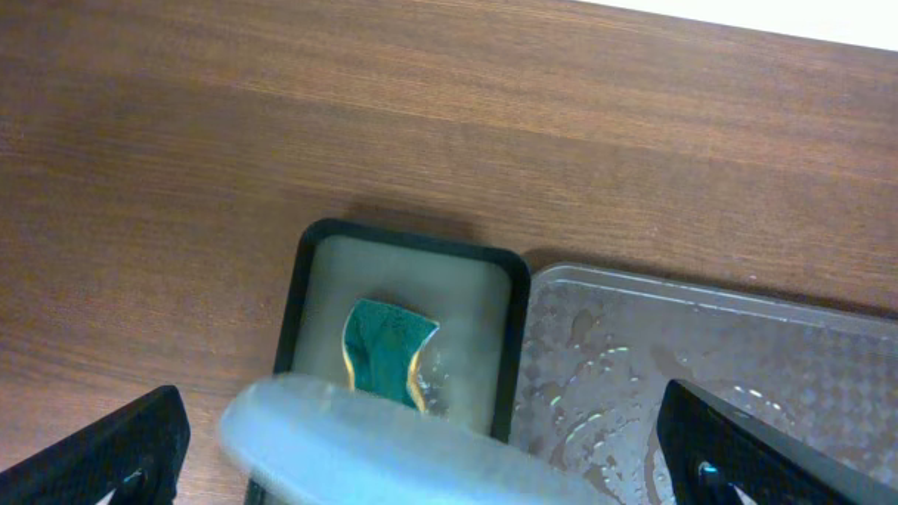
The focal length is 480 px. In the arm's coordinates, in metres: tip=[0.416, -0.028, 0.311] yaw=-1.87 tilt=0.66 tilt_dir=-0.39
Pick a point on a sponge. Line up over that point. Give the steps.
Sponge: at (387, 332)
Going straight down, the gripper lands at: (398, 354)
Offset right in the image ≈ -0.009 m
Offset up in the image ≈ 0.016 m
Image right, in the arm's axes = (cos(yaw), sin(yaw)) = (cos(-1.87), sin(-1.87)) = (-0.295, -0.956)
Image up, in the arm's axes = (-sin(yaw), cos(yaw)) = (0.956, -0.295)
Move = offset right · image right + offset up · image up = -0.009 · (-0.295, -0.956) + 0.016 · (0.956, -0.295) = (0.018, 0.004) m
Target = tip + move = (0.416, -0.028) + (0.018, 0.004) = (0.434, -0.024) m
Distance to move = √(0.018² + 0.004²) = 0.018 m
Lined up to begin with (within 0.02 m)? 0.018 < 0.02, so yes
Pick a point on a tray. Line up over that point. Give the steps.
Tray: at (626, 332)
Going straight down, the gripper lands at: (398, 354)
Offset right in the image ≈ 0.203 m
Offset up in the image ≈ 0.018 m
Image right, in the arm's axes = (cos(yaw), sin(yaw)) = (cos(-1.87), sin(-1.87)) = (-0.295, -0.956)
Image up, in the arm's axes = (-sin(yaw), cos(yaw)) = (0.956, -0.295)
Move = offset right · image right + offset up · image up = 0.203 · (-0.295, -0.956) + 0.018 · (0.956, -0.295) = (-0.043, -0.199) m
Target = tip + move = (0.416, -0.028) + (-0.043, -0.199) = (0.373, -0.227) m
Distance to move = √((-0.043)² + (-0.199)²) = 0.204 m
Lined up to begin with (within 0.02 m)? 0.204 ≥ 0.02, so no
